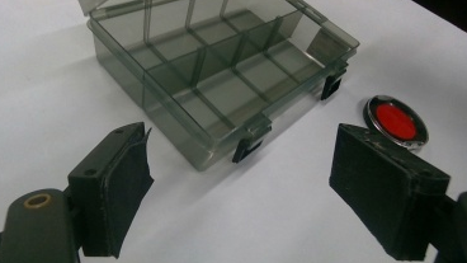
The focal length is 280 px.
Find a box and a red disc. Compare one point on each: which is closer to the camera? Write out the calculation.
Box: at (223, 55), depth ≈ 22.5 cm
Red disc: at (396, 121), depth ≈ 25.8 cm
Depths: 22.5 < 25.8
Closer to the camera: box
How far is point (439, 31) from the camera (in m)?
0.414
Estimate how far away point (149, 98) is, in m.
0.183
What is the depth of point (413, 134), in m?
0.253
